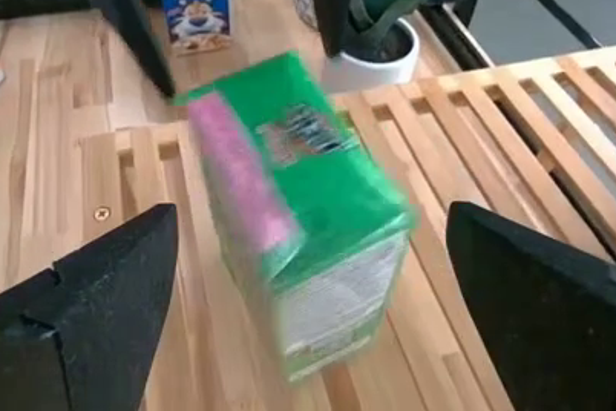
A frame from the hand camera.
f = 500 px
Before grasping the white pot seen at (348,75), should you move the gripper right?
yes
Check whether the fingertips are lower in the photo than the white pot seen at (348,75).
yes
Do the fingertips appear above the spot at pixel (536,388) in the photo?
yes
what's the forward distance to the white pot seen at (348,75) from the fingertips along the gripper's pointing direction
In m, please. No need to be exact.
0.41 metres
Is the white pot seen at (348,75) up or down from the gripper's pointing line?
down
